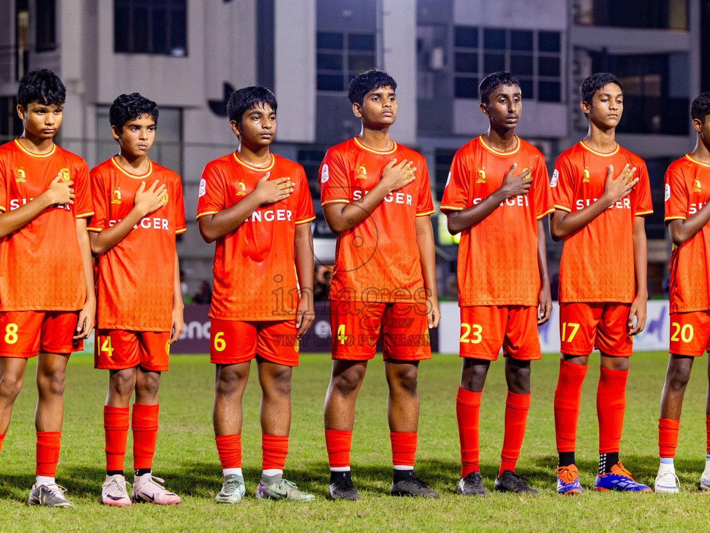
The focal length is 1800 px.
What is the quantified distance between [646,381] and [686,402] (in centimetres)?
662

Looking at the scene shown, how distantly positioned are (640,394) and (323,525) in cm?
1554

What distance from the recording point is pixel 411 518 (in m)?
9.81

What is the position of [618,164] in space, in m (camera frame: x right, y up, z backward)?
(1.73, 0.67, -11.82)

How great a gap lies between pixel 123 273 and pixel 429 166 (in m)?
51.0

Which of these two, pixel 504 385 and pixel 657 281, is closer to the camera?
pixel 504 385

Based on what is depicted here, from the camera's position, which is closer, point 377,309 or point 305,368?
point 377,309

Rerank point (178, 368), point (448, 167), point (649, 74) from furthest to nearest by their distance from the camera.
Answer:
point (649, 74) → point (448, 167) → point (178, 368)

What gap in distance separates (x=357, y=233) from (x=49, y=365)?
2001mm

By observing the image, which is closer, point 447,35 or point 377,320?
point 377,320

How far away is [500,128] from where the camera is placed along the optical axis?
11369 mm

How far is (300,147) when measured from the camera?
57.6 m

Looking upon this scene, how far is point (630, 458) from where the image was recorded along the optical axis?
46.7 feet

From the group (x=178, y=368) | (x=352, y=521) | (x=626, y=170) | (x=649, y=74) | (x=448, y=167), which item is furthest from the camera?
(x=649, y=74)

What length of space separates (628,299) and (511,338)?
0.95 metres

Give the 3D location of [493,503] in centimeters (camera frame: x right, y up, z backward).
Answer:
(81, -139, -1056)

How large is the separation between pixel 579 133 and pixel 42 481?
60.3 m

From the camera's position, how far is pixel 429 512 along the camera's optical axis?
33.1 feet

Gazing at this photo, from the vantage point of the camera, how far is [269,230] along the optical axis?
10944mm

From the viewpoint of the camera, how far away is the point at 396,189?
11.0 metres

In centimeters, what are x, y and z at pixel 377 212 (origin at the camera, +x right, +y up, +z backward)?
(14, 33, -1098)

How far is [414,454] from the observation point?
1137 cm

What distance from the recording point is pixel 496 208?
36.8 ft
